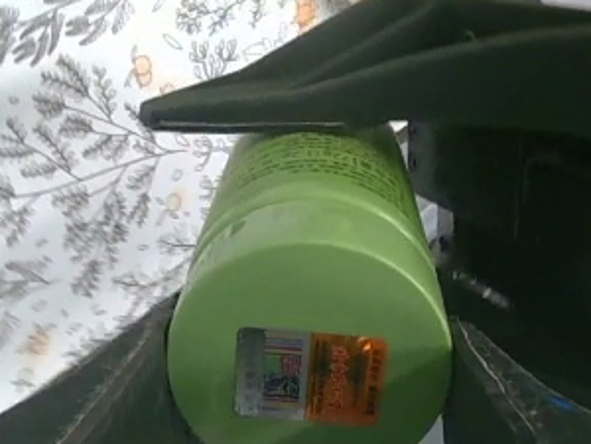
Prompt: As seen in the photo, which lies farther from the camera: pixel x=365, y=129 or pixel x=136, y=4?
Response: Pixel x=136, y=4.

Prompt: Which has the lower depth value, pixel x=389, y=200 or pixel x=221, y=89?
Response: Pixel x=389, y=200.

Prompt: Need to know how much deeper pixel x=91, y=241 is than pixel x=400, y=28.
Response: 16 centimeters.

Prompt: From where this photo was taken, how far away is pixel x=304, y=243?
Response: 12 centimeters.

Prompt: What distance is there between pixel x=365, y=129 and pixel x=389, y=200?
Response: 4 centimeters.

